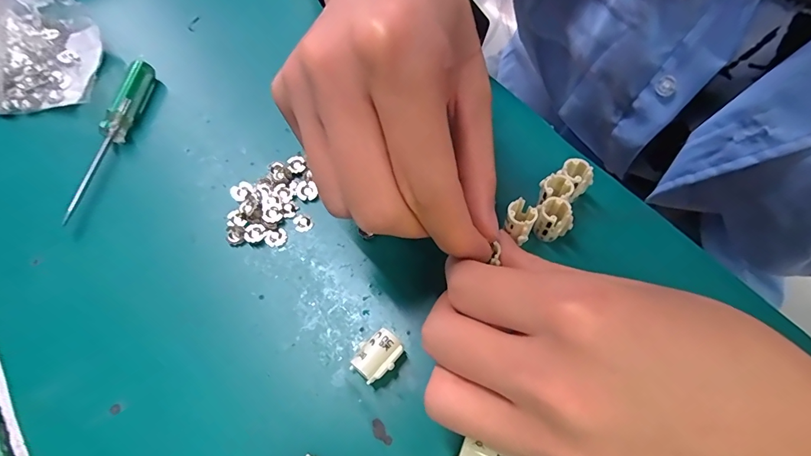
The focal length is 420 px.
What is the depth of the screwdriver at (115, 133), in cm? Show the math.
Edges: (148, 63), (65, 223)
True size across the view ≈ 10.5 cm
Apparent size = √((148 − 65)² + (223 − 63)²) = 180 px
Depth = focal length × true size / apparent size = 420 × 10.5 / 180 = 24.5 cm
